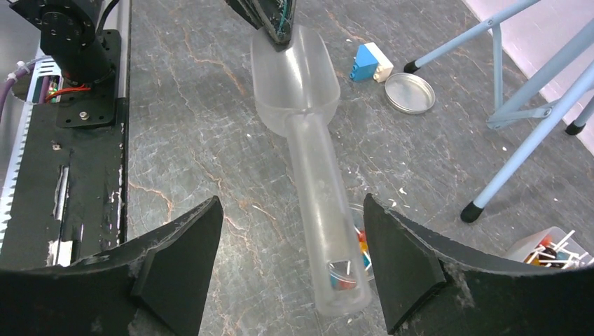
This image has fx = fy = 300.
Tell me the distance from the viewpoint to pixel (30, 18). I'd say 33.2cm.
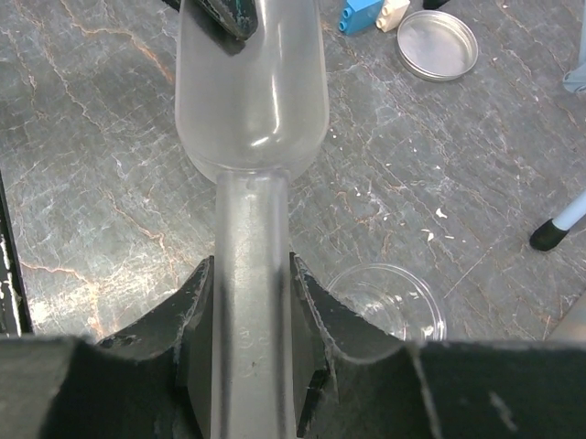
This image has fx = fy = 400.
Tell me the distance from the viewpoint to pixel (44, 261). I'd say 29.7cm.
